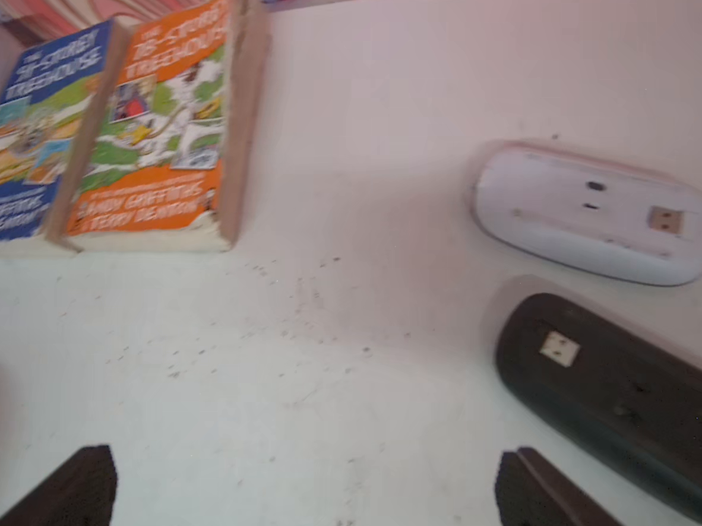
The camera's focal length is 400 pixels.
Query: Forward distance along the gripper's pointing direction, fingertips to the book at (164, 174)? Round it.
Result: 21 cm
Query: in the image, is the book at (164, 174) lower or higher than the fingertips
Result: higher
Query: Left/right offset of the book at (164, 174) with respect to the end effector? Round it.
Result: left 11 cm
